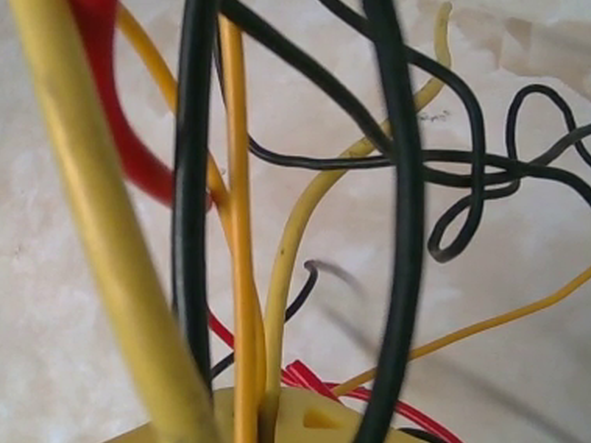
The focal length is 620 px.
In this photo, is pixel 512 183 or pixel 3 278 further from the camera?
pixel 3 278

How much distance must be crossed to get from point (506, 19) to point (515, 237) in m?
0.08

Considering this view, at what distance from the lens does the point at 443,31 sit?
0.23 m

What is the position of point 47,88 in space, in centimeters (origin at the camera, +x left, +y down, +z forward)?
(1.8, -0.9, 4.2)

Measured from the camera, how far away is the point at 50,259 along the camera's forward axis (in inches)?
10.33

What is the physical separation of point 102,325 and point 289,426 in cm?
17.5

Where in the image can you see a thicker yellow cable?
(72,152)

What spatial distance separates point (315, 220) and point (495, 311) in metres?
0.07

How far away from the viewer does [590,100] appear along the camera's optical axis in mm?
193

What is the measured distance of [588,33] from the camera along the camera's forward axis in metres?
0.20

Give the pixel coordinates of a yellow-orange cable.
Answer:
(237, 200)

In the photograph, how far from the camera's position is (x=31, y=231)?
0.27 m

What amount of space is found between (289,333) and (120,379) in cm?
6.8

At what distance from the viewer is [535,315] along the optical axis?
0.18m

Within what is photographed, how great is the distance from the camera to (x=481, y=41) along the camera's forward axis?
217 millimetres

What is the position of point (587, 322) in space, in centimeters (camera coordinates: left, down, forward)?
(-7.8, 2.7, 17.0)

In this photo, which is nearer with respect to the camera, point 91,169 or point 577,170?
point 91,169

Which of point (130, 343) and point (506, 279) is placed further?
point (506, 279)

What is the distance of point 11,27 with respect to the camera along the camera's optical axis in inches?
13.91
